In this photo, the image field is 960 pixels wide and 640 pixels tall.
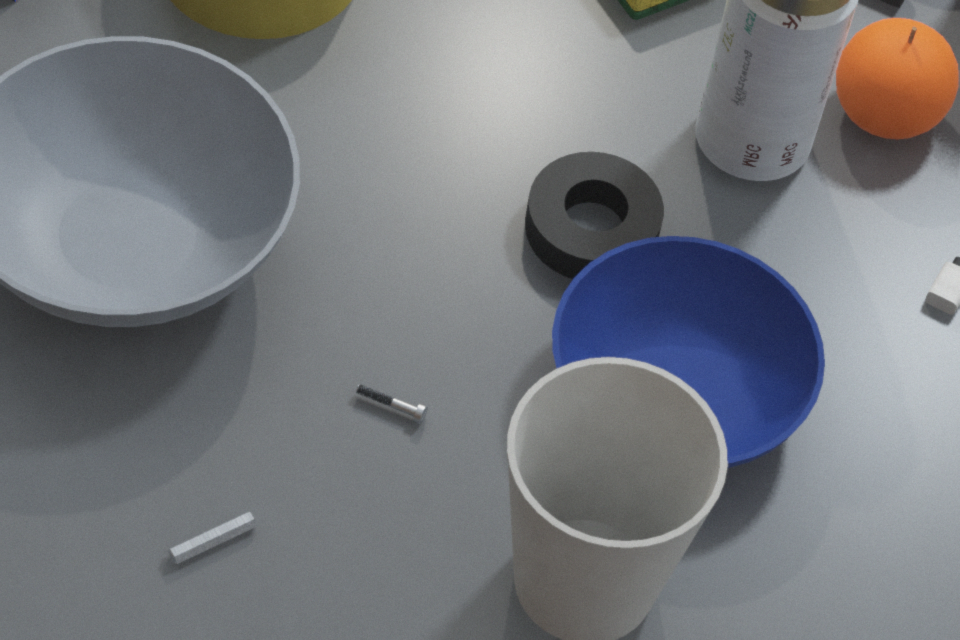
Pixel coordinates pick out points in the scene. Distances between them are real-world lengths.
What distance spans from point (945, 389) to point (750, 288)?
10.7 cm

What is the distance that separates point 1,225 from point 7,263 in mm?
25

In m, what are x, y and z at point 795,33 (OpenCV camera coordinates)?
(0.148, -0.134, 1.117)

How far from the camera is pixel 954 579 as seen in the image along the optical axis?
109.6cm

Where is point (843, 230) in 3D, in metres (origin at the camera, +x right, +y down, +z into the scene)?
(0.184, -0.045, 1.205)

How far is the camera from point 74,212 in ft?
3.827

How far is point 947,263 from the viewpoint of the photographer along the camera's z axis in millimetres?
1186

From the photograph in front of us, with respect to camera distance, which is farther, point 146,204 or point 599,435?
point 146,204

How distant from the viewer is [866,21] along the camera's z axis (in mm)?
1286

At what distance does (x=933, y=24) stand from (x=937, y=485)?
0.956 feet

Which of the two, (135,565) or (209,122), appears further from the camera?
(209,122)

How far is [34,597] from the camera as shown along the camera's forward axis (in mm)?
1052

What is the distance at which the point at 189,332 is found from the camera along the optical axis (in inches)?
44.78

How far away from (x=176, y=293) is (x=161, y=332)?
0.068 ft

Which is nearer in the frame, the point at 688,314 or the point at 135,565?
the point at 135,565

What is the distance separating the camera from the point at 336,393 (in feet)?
3.690

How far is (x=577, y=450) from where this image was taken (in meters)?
1.052

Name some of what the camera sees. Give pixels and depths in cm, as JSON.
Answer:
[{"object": "bolt", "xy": [395, 403], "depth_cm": 111.6}]
